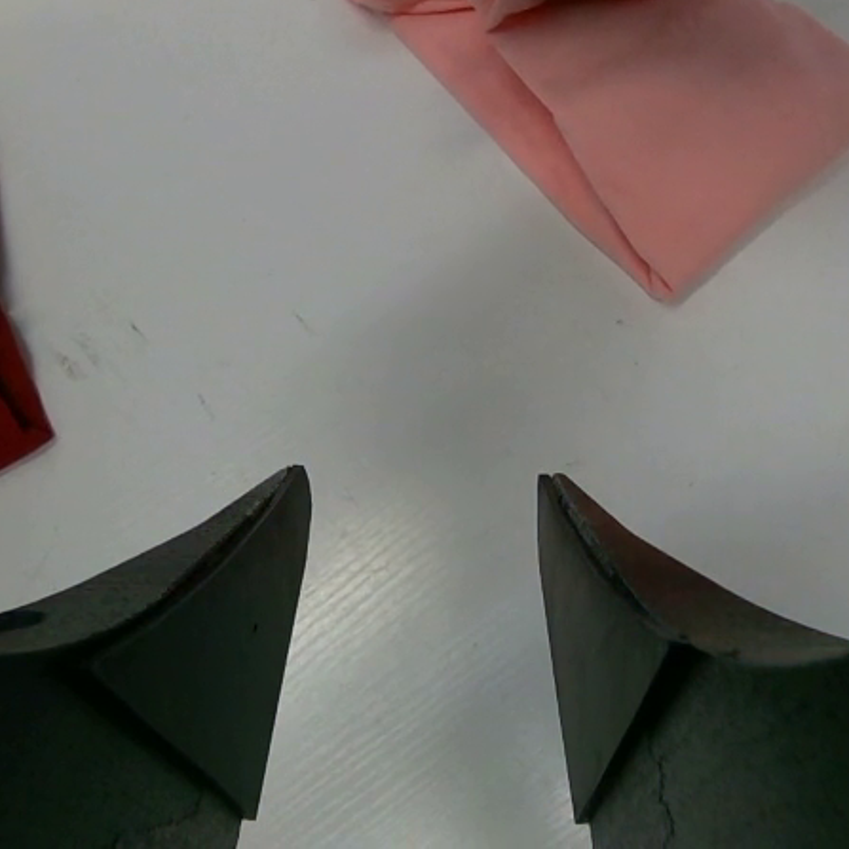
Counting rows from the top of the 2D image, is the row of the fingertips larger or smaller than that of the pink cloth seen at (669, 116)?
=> larger
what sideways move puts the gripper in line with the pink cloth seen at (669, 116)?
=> right by 11.7 cm
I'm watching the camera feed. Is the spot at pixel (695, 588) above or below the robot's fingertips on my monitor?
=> below
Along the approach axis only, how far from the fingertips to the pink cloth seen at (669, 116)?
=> about 27.8 cm
